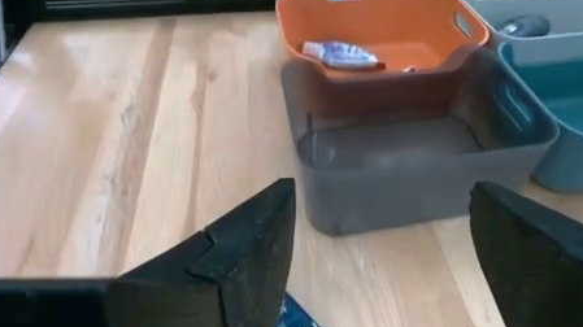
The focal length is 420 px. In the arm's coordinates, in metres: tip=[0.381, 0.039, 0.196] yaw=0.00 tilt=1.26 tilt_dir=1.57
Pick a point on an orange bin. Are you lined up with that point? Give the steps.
Orange bin: at (377, 27)
Spot straight below the gripper: below the image
Error right in the image ≈ 0.033 m
Error up in the image ≈ 0.399 m
Image right, in the arm's axes = (cos(yaw), sin(yaw)) = (cos(0.00), sin(0.00)) = (1.000, 0.000)
Image up, in the arm's axes = (-sin(yaw), cos(yaw)) = (0.000, 1.000)
Move = error right × image right + error up × image up = 0.033 × (1.000, 0.000) + 0.399 × (0.000, 1.000) = (0.033, 0.399) m
Target = tip + move = (0.381, 0.039) + (0.033, 0.399) = (0.414, 0.438) m
Distance to move = √(0.033² + 0.399²) = 0.400 m
Lined up (within 0.02 m)? 0.400 ≥ 0.02, so no
